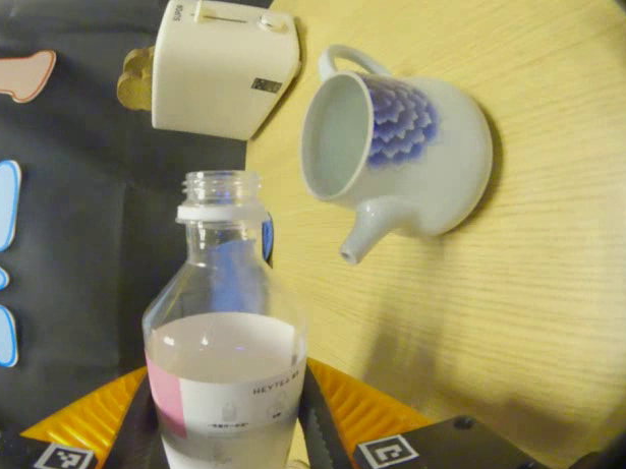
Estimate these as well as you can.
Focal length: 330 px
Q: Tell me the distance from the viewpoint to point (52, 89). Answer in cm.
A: 38 cm.
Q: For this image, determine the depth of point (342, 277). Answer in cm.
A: 26 cm.
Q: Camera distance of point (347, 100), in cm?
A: 14 cm.
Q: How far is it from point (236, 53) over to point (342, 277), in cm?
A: 27 cm.
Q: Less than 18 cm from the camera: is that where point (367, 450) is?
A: Yes.
